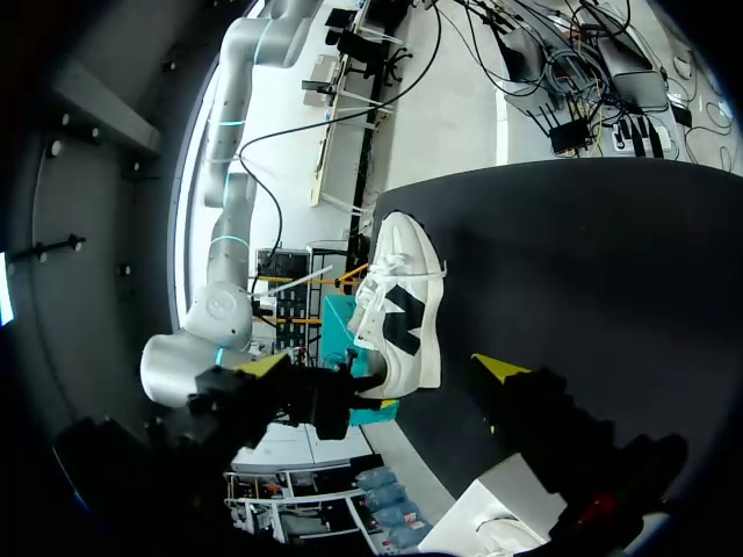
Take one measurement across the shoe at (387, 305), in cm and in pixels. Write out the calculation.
Real span ≈ 12.3 cm
Edge pixels: (356, 304), (437, 307)
Span in pixels = √((437 − 356)² + (307 − 304)²) = 81 px
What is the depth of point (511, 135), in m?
1.058
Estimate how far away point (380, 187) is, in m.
2.858
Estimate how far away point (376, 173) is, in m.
2.966
